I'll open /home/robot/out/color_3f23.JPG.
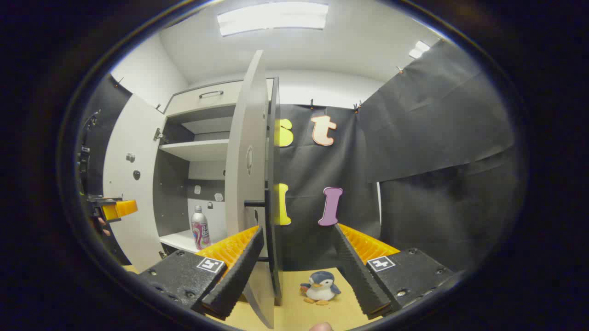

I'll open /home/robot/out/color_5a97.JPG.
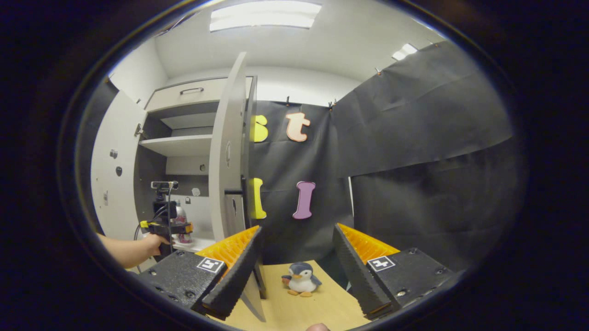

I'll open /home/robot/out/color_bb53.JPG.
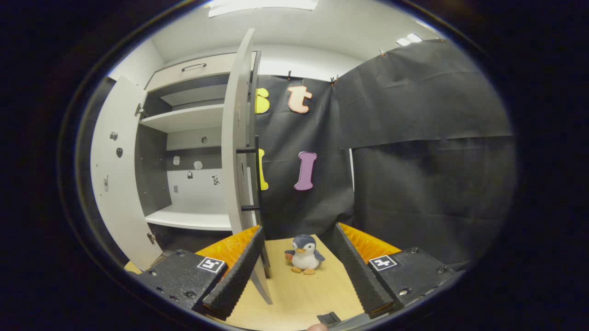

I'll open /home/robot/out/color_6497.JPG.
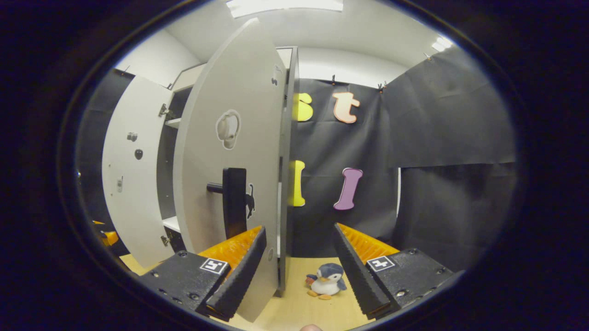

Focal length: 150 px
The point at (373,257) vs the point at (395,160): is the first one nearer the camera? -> Yes
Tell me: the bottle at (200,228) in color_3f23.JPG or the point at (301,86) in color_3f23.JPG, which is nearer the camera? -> The bottle at (200,228) in color_3f23.JPG.
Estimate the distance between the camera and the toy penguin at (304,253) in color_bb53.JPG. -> I'd say 0.558 metres.
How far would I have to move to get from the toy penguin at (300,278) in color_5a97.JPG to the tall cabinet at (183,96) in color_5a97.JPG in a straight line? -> 1.006 metres
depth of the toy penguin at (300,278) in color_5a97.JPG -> Looks like 0.462 metres.
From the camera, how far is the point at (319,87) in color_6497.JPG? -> 0.879 metres or so.
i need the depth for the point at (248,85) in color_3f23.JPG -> Estimated at 0.195 metres.
